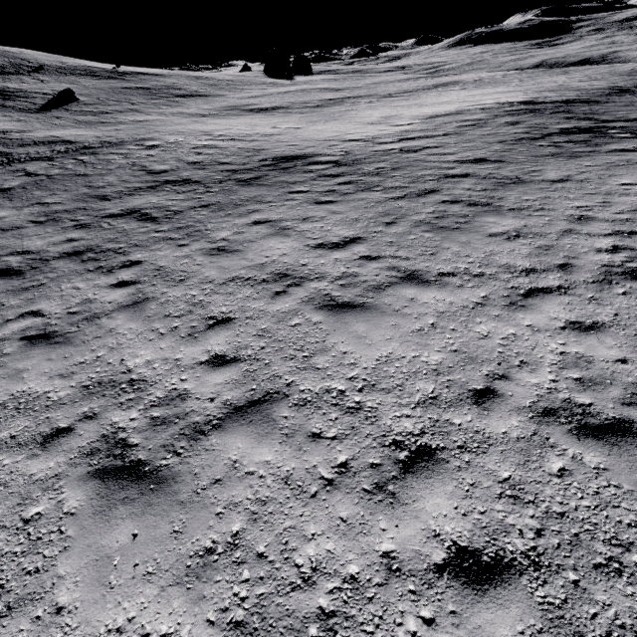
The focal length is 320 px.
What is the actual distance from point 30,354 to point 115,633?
5110mm

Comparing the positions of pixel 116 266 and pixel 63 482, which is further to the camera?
pixel 116 266

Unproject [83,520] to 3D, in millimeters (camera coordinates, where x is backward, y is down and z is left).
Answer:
(-3496, 2212, 2584)

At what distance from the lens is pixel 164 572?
10.0ft

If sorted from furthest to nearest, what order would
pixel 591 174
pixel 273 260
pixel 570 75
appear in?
pixel 570 75
pixel 591 174
pixel 273 260

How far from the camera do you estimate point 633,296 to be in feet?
18.1

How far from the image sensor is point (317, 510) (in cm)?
335

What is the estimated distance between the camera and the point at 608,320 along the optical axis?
5.11 m

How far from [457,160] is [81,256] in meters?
13.7

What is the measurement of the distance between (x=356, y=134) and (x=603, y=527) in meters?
20.5

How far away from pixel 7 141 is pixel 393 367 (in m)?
30.6

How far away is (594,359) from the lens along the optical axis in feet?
14.9

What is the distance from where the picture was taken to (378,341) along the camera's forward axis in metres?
5.21

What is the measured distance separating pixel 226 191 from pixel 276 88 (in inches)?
2027

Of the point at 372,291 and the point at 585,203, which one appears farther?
the point at 585,203

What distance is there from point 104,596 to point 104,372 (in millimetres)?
3261

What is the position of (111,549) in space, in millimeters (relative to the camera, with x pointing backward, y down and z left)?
(-3244, 2357, 2104)

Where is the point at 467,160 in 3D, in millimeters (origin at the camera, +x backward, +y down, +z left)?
(-12750, -6315, -5957)

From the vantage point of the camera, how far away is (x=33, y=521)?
354cm

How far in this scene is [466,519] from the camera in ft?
10.3

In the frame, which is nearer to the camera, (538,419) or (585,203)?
(538,419)

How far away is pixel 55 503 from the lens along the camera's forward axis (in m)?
3.67

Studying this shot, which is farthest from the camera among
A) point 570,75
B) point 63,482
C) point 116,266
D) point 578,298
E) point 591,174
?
point 570,75
